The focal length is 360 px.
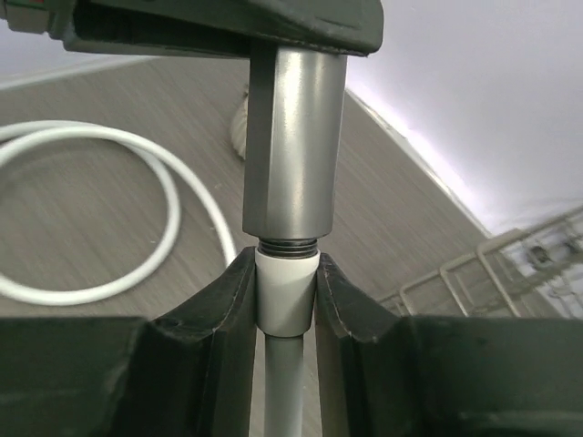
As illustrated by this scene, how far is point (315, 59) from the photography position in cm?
10.1

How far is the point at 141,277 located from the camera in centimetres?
38.2

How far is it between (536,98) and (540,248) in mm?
259

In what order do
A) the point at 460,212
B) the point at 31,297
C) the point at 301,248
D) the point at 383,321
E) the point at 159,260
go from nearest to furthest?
the point at 383,321, the point at 301,248, the point at 31,297, the point at 159,260, the point at 460,212

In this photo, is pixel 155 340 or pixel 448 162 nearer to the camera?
pixel 155 340

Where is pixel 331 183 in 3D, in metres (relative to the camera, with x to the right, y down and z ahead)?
(0.012, -0.011, 0.116)

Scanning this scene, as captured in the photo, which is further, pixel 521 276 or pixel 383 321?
pixel 521 276

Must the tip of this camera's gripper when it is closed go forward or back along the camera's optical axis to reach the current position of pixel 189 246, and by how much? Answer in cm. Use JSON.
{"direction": "forward", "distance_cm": 27.7}

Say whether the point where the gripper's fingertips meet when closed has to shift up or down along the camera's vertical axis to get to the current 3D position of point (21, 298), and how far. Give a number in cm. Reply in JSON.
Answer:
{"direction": "down", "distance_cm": 5.7}

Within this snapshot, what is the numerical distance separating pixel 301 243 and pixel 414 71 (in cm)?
64.5

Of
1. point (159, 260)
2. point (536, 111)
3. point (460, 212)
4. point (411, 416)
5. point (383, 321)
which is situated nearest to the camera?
point (411, 416)

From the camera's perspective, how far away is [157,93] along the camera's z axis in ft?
1.716

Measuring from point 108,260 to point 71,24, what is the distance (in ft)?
1.154

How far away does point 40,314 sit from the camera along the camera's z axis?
335 mm

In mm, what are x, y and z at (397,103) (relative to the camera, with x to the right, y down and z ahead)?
(208, -228, 705)

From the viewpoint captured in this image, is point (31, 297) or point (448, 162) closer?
point (31, 297)

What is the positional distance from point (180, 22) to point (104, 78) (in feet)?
1.611

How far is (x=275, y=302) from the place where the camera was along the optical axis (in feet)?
0.396

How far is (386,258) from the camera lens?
0.532m

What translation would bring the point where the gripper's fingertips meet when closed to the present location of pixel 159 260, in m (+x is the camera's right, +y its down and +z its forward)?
(-0.146, 0.030, 0.248)

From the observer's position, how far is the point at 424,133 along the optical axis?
0.697 meters

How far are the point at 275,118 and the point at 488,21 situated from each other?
1.970 feet

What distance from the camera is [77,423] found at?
29 millimetres

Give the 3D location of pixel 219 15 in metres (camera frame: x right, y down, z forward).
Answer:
(-0.016, -0.044, 0.077)

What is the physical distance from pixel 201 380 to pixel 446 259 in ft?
1.931

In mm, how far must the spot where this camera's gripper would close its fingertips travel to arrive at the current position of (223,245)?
291

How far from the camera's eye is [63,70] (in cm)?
49.3
